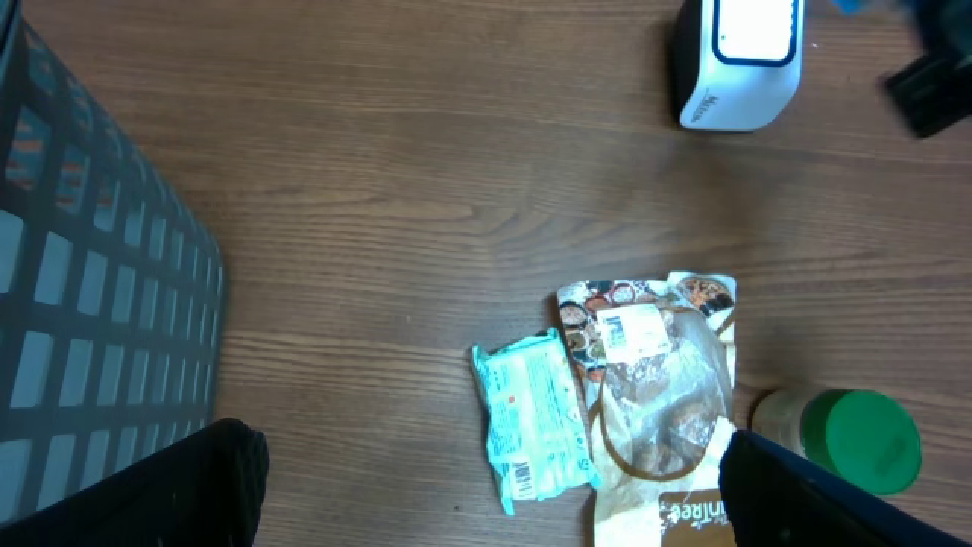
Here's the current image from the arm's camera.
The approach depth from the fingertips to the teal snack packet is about 20 cm.
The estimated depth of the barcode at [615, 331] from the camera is 37 cm.
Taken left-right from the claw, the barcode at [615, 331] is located 10 cm to the right.
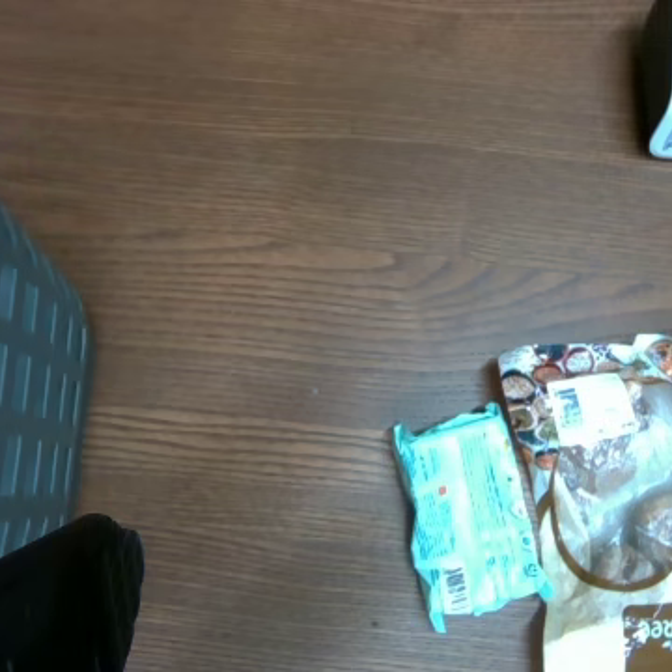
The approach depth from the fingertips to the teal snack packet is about 20 cm.
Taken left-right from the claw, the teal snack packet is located 4 cm to the right.
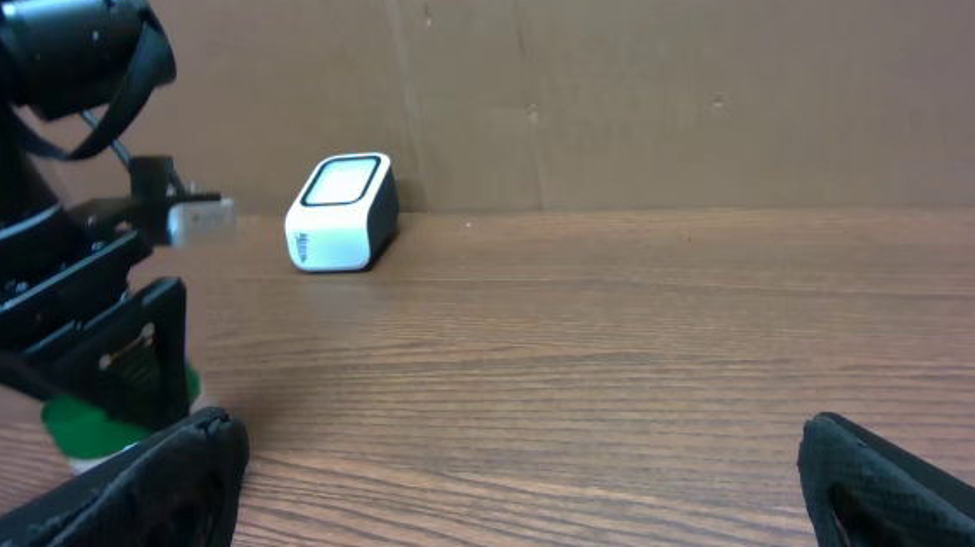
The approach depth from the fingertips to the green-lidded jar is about 13 cm.
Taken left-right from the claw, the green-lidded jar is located 21 cm to the left.
